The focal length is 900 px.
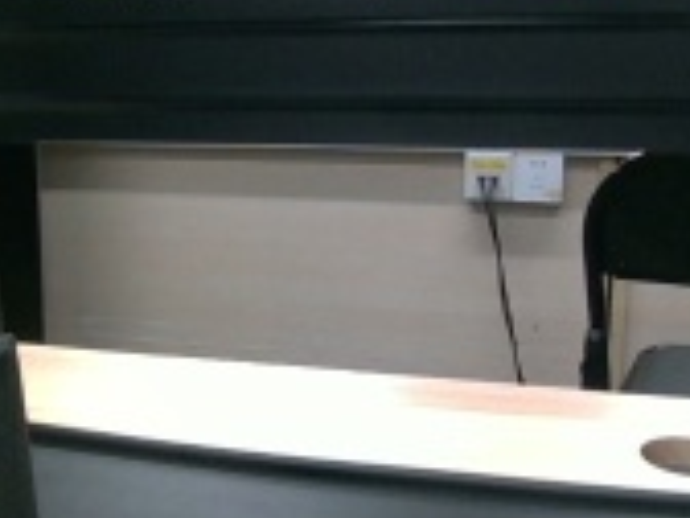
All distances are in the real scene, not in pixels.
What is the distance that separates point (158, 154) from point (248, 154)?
0.188m

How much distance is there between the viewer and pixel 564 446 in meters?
0.454

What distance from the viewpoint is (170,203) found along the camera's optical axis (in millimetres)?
1785

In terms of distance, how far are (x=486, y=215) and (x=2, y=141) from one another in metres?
1.272

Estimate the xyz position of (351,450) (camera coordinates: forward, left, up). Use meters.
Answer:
(0.454, -0.004, -0.098)

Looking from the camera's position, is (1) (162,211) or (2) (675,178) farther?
(1) (162,211)

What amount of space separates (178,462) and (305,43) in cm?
20.4

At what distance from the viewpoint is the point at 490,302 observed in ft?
5.379

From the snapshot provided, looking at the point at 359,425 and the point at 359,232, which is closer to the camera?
the point at 359,425

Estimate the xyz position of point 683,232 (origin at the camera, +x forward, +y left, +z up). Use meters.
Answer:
(0.946, -0.364, 0.028)

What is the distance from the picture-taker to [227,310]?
1.803m

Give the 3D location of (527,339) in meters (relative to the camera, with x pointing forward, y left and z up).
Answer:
(1.633, -0.338, -0.149)

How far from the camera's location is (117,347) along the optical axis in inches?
74.67

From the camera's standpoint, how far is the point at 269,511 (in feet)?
1.237

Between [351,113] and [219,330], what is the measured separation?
4.930 ft

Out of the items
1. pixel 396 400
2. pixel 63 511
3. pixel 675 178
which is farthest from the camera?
pixel 675 178

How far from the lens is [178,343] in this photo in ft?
6.082

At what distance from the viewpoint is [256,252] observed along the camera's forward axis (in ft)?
5.765

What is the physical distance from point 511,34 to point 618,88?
0.043 meters

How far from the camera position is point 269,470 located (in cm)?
41.1

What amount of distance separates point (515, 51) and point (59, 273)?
66.85 inches

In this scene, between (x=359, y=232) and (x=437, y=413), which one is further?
(x=359, y=232)

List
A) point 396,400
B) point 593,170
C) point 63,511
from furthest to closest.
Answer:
1. point 593,170
2. point 396,400
3. point 63,511
